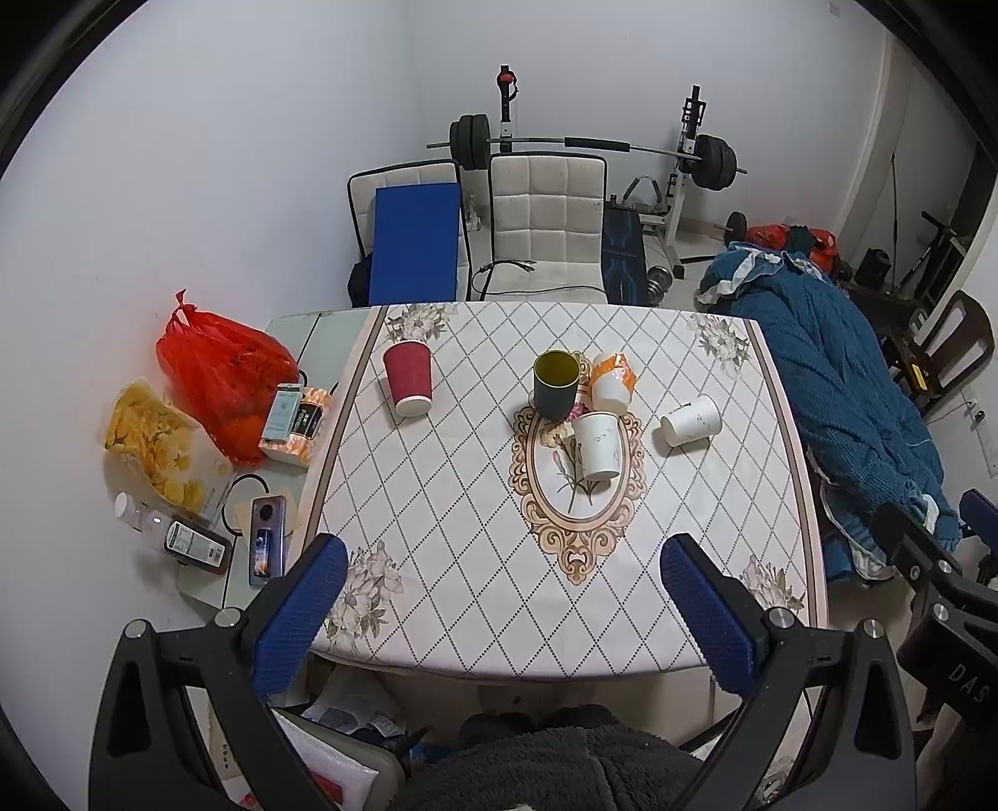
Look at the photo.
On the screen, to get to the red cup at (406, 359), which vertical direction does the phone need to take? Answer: up
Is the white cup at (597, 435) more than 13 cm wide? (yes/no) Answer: no
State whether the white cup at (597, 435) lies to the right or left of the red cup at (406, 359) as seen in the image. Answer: right
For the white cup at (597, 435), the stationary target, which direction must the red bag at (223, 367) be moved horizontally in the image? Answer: right
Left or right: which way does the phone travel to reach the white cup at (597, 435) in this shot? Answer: right
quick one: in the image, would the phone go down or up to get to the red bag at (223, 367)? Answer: up
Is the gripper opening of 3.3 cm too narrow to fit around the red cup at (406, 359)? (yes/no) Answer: yes
